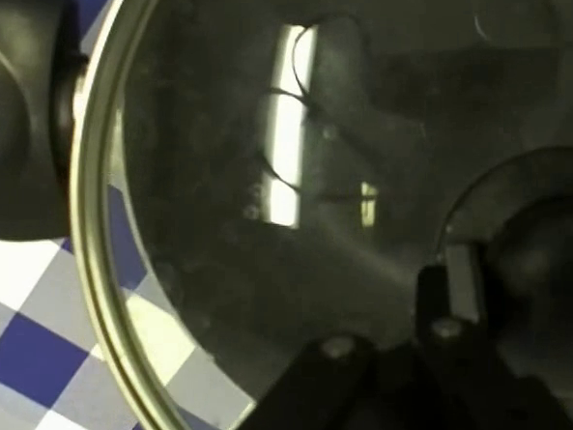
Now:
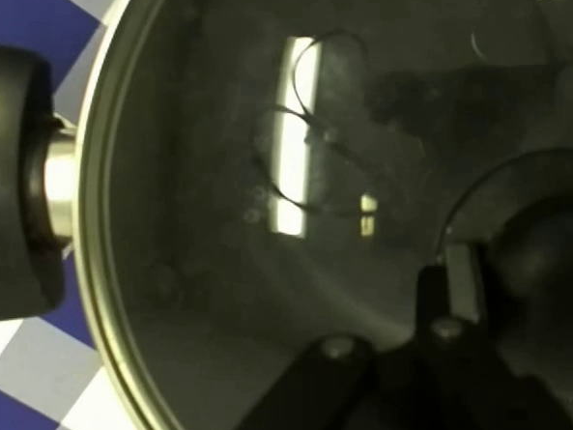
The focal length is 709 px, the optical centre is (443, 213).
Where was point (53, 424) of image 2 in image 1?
[83, 353]
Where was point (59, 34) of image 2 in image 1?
out of view
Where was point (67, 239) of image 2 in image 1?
hidden
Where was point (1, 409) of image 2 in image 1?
[35, 338]
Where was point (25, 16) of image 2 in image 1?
out of view
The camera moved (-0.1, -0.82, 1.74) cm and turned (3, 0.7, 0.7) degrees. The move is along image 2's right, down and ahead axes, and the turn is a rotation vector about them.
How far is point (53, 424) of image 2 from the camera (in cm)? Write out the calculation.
Same point in image 1: (83, 353)
Lens distortion: small
Corrected for the turn = (83, 353) rotated by (-3, -0.7, -0.7) degrees = (70, 398)
Disparity in y = 398 − 424 = -26 px
Pixels from centre = 398 − 213 = 185 px
Depth = (focal length × move down − pixels from centre × move ahead) / disparity = (709 × (-0.82) − 185 × 1.74) / (-26) = (-581.38 − 321.9) / (-26) = -903.28 / (-26) = 34.7 cm
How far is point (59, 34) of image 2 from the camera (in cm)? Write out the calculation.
Same point in image 1: out of view, so can't triangulate
Estimated depth ≈ 28.4 cm
